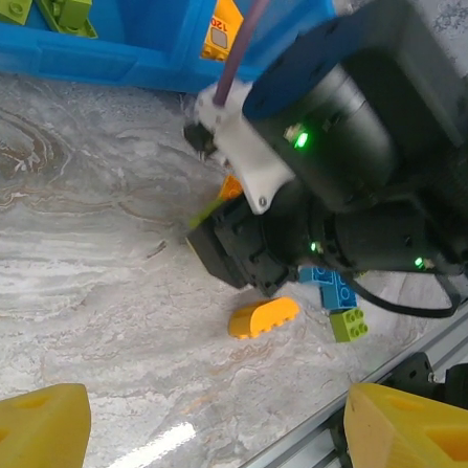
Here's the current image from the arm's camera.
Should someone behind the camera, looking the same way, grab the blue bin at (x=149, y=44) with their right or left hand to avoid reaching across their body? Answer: left
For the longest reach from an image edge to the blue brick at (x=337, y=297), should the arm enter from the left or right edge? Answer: left
